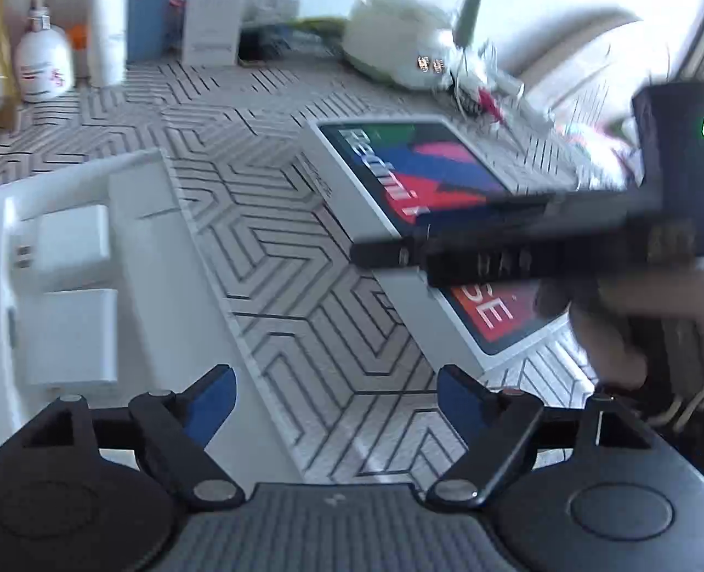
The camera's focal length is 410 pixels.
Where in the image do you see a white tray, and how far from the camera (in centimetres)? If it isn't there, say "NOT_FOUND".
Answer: 153,195, 25.0cm
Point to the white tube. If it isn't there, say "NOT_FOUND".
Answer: 108,14
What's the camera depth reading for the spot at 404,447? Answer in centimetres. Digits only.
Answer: 22.7
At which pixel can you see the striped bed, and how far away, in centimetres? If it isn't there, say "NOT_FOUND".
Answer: NOT_FOUND
